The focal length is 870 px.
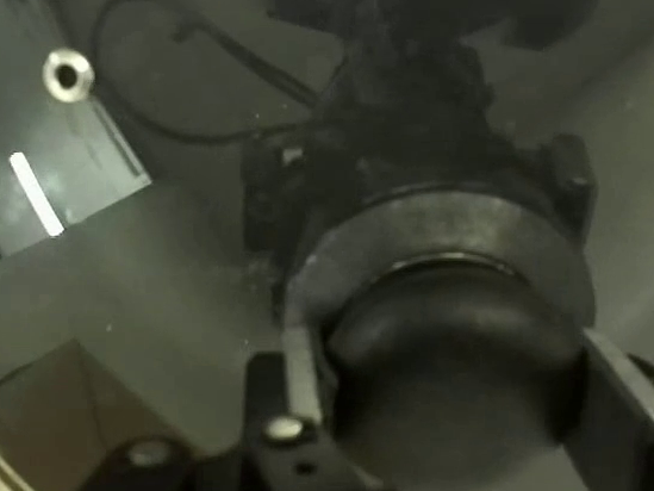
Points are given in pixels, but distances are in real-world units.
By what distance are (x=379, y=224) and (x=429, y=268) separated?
14mm

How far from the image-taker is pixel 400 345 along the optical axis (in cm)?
15.3

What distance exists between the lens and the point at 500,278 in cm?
15.7

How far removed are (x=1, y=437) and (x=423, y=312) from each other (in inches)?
4.86

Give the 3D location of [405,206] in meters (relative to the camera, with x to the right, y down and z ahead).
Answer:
(0.015, -0.007, 0.168)

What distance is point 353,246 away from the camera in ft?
0.554

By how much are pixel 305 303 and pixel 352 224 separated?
18 millimetres

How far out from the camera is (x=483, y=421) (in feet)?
0.513

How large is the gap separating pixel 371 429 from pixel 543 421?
31 mm

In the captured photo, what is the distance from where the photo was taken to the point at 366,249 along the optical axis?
0.551 ft

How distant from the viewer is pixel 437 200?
0.168 metres

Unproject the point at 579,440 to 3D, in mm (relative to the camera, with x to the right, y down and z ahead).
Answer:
(46, 36, 160)

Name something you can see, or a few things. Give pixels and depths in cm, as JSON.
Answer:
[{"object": "knob", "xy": [455, 379], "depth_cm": 15.4}]

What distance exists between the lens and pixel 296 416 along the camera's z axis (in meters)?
0.130

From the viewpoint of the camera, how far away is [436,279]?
6.15 inches
